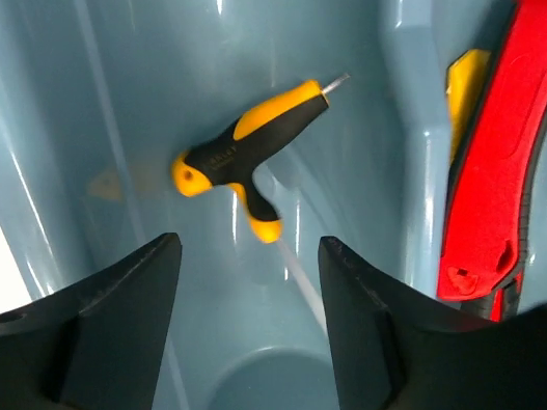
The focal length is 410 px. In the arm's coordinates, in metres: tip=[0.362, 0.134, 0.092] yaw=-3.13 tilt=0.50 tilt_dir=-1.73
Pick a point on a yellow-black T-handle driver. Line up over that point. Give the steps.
Yellow-black T-handle driver: at (247, 155)
Going straight down, the gripper lands at: (244, 206)
Offset right in the image ≈ 0.002 m
Offset up in the image ≈ 0.022 m
Image right, in the arm's axes = (cos(yaw), sin(yaw)) = (cos(-3.13), sin(-3.13)) = (-1.000, -0.012)
Image up, in the arm's axes = (-sin(yaw), cos(yaw)) = (0.012, -1.000)
Move = offset right × image right + offset up × image up = 0.002 × (-1.000, -0.012) + 0.022 × (0.012, -1.000) = (-0.002, -0.022) m
New position = tip + move = (0.362, 0.134) + (-0.002, -0.022) = (0.360, 0.112) m
Distance to move = √((-0.002)² + (-0.022)²) = 0.022 m
Lined up before moving (within 0.02 m)? 0.022 ≥ 0.02, so no
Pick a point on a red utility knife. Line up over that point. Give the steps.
Red utility knife: at (501, 139)
Going straight down, the gripper lands at: (244, 206)
Offset right in the image ≈ 0.109 m
Offset up in the image ≈ 0.030 m
Image right, in the arm's axes = (cos(yaw), sin(yaw)) = (cos(-3.13), sin(-3.13)) = (-1.000, -0.012)
Image up, in the arm's axes = (-sin(yaw), cos(yaw)) = (0.012, -1.000)
Move = offset right × image right + offset up × image up = 0.109 × (-1.000, -0.012) + 0.030 × (0.012, -1.000) = (-0.109, -0.031) m
New position = tip + move = (0.362, 0.134) + (-0.109, -0.031) = (0.253, 0.103) m
Distance to move = √((-0.109)² + (-0.031)²) = 0.113 m
Lined up before moving (within 0.02 m)? 0.113 ≥ 0.02, so no
